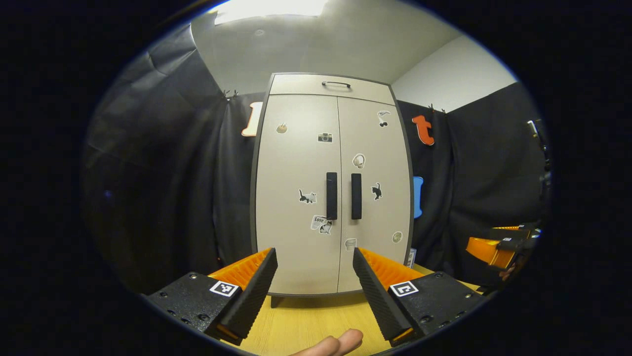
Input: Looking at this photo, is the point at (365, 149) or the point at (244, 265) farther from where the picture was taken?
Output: Checking the point at (365, 149) against the point at (244, 265), the farther from the camera turns out to be the point at (365, 149).
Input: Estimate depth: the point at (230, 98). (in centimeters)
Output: The point at (230, 98) has a depth from the camera of 90.1 cm.
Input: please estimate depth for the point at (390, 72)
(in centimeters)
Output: The point at (390, 72) is at a depth of 148.8 cm.
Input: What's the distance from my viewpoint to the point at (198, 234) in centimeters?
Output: By my estimate, the point at (198, 234) is 60.9 cm from the camera.
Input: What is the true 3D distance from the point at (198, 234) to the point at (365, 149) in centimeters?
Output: The vector from the point at (198, 234) to the point at (365, 149) has a length of 88.6 cm.
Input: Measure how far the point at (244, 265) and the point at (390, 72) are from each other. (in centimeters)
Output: Measured point to point, the point at (244, 265) and the point at (390, 72) are 247.6 cm apart.
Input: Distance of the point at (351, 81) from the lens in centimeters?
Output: Seen from the camera, the point at (351, 81) lies at a depth of 51.6 cm.
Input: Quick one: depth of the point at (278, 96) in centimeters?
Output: In this image, the depth of the point at (278, 96) is roughly 47.9 cm.
